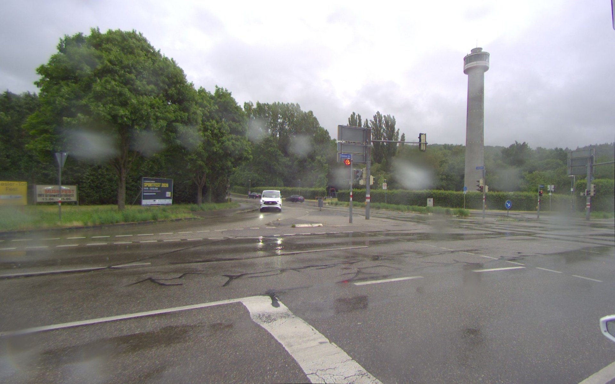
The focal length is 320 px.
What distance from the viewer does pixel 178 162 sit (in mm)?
31401

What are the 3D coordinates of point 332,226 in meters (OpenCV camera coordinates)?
(1.03, 1.42, 14.48)

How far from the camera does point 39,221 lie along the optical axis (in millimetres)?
12383

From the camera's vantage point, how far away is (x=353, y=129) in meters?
21.6

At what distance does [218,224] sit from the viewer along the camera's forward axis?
47.9ft

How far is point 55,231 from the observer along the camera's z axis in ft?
41.1

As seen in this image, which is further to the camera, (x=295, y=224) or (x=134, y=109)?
(x=134, y=109)

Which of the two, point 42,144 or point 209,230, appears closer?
point 209,230

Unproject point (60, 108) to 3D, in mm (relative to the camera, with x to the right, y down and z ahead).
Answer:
(-14440, -4800, 18218)

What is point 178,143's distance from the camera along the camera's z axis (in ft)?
74.2

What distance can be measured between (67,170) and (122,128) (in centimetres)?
2181

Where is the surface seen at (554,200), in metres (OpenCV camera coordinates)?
(38.13, 0.96, 49.21)

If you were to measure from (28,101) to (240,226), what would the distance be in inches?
1551

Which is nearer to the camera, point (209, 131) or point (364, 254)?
point (364, 254)

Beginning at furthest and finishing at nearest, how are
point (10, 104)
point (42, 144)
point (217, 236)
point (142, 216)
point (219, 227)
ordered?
point (10, 104) > point (42, 144) > point (142, 216) > point (219, 227) > point (217, 236)

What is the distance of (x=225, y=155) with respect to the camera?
29.0 metres

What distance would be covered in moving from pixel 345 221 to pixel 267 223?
4290 mm

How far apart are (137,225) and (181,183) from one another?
88.1ft

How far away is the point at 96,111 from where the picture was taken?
17.2 m

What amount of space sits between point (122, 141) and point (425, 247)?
64.6ft

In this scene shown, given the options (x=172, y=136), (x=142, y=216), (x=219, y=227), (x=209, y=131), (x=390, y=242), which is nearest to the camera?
(x=390, y=242)

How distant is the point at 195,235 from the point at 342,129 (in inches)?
517

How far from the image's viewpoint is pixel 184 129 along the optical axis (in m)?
22.3
